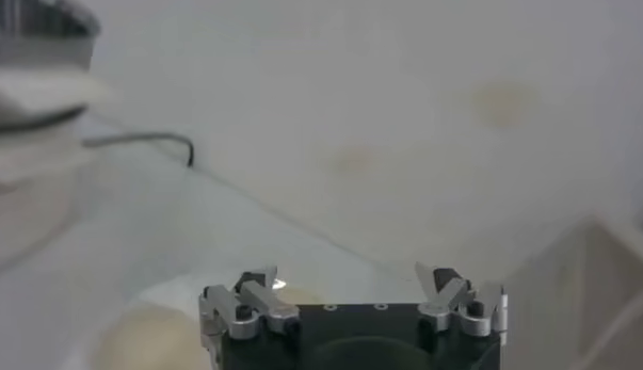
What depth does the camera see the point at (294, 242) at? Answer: Somewhere near 0.557 metres.
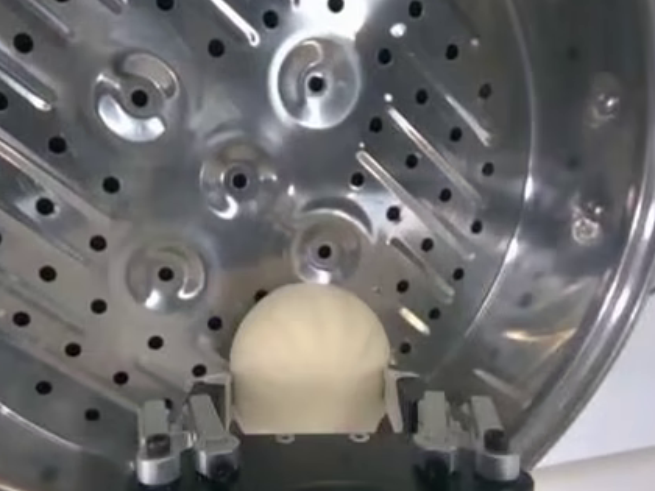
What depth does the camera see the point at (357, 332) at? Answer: Somewhere near 0.232 metres.
